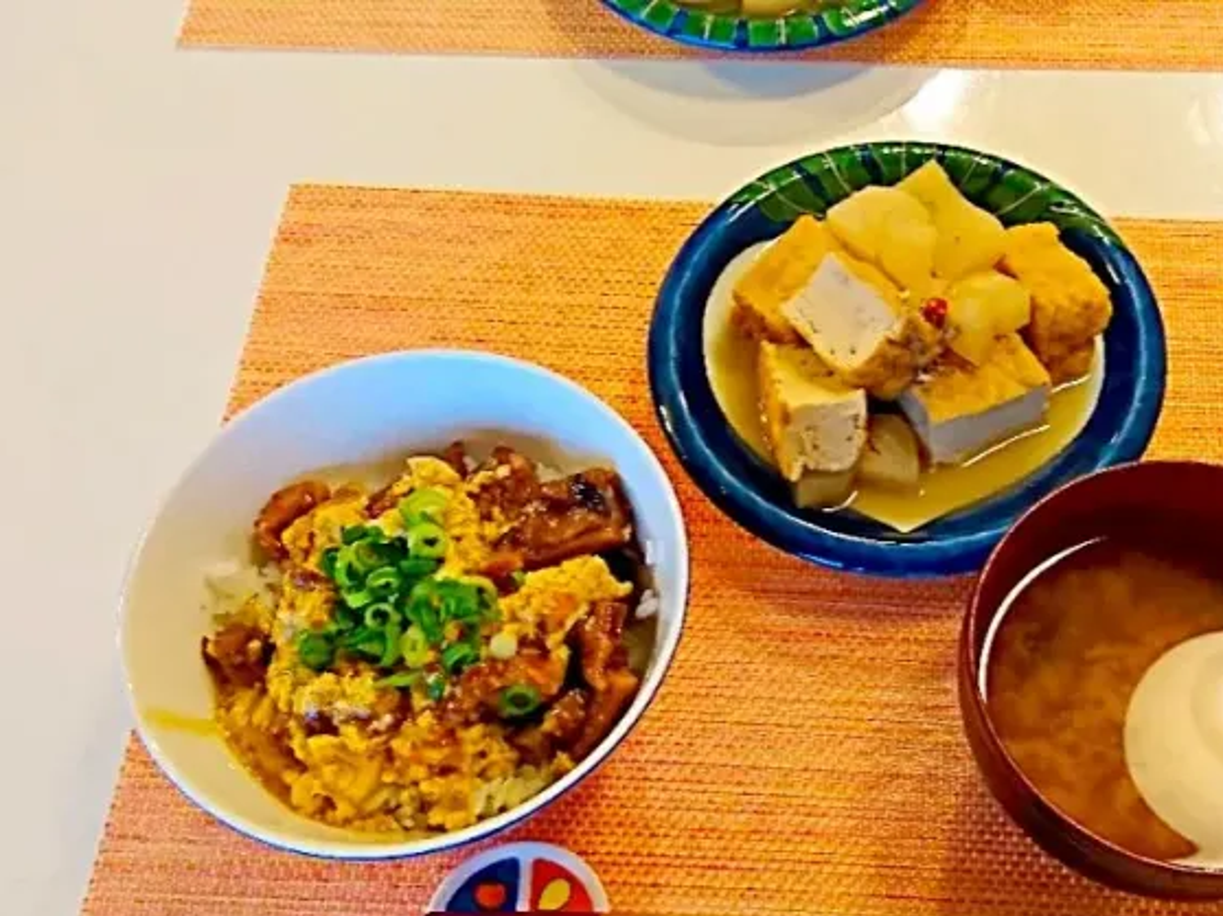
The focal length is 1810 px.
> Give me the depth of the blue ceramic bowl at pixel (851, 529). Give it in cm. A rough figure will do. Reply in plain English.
It's roughly 51 centimeters from the lens.
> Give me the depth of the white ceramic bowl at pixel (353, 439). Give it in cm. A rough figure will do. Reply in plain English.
It's roughly 52 centimeters from the lens.
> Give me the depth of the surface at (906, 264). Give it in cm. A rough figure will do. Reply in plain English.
It's roughly 52 centimeters from the lens.
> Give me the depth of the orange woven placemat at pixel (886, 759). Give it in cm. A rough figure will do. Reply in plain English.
It's roughly 50 centimeters from the lens.
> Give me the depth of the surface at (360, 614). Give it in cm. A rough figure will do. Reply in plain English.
It's roughly 47 centimeters from the lens.
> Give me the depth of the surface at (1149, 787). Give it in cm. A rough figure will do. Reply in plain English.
It's roughly 46 centimeters from the lens.
